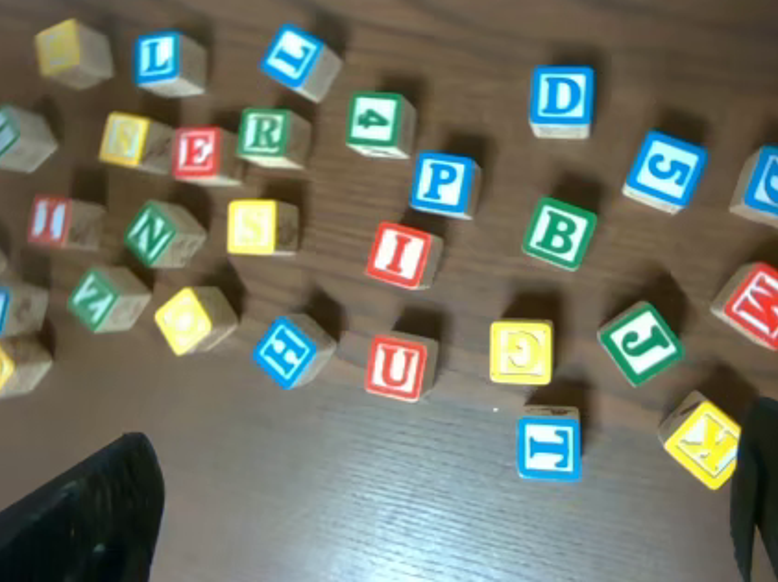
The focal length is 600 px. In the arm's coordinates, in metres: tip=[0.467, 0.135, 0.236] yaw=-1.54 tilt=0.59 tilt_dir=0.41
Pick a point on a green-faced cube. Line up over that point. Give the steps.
Green-faced cube: pixel (638, 339)
Spot straight below the gripper: (531, 363)
Offset right in the picture ≈ 0.051 m
Offset up in the picture ≈ 0.013 m
Picture right, in the arm's axes = (cos(yaw), sin(yaw)) = (cos(-1.54), sin(-1.54)) = (0.031, -1.000)
Picture up, in the arm's axes = (-sin(yaw), cos(yaw)) = (1.000, 0.031)
Move = offset right * picture right + offset up * picture up = 0.051 * (0.031, -1.000) + 0.013 * (1.000, 0.031) = (0.015, -0.051) m
Target = tip + move = (0.467, 0.135) + (0.015, -0.051) = (0.482, 0.084) m
Length of the move = sqrt(0.015^2 + (-0.051)^2) = 0.053 m
Already lined up (within 0.02 m)? 0.053 >= 0.02, so no
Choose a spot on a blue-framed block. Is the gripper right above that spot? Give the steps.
Blue-framed block: pixel (568, 427)
Spot straight below the gripper: (531, 363)
Offset right in the picture ≈ 0.018 m
Offset up in the picture ≈ -0.031 m
Picture right, in the arm's axes = (cos(yaw), sin(yaw)) = (cos(-1.54), sin(-1.54)) = (0.031, -1.000)
Picture up, in the arm's axes = (-sin(yaw), cos(yaw)) = (1.000, 0.031)
Move = offset right * picture right + offset up * picture up = 0.018 * (0.031, -1.000) + (-0.031) * (1.000, 0.031) = (-0.030, -0.019) m
Target = tip + move = (0.467, 0.135) + (-0.030, -0.019) = (0.437, 0.116) m
Length of the move = sqrt((-0.030)^2 + (-0.019)^2) = 0.036 m
Lined up (within 0.02 m)? 0.036 >= 0.02, so no
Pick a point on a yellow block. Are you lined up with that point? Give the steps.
Yellow block: pixel (522, 339)
Spot straight below the gripper: (531, 363)
Offset right in the picture ≈ -0.005 m
Offset up in the picture ≈ 0.012 m
Picture right, in the arm's axes = (cos(yaw), sin(yaw)) = (cos(-1.54), sin(-1.54)) = (0.031, -1.000)
Picture up, in the arm's axes = (-sin(yaw), cos(yaw)) = (1.000, 0.031)
Move = offset right * picture right + offset up * picture up = -0.005 * (0.031, -1.000) + 0.012 * (1.000, 0.031) = (0.012, 0.005) m
Target = tip + move = (0.467, 0.135) + (0.012, 0.005) = (0.479, 0.140) m
Length of the move = sqrt(0.012^2 + 0.005^2) = 0.013 m
Lined up (within 0.02 m)? 0.013 < 0.02, so yes
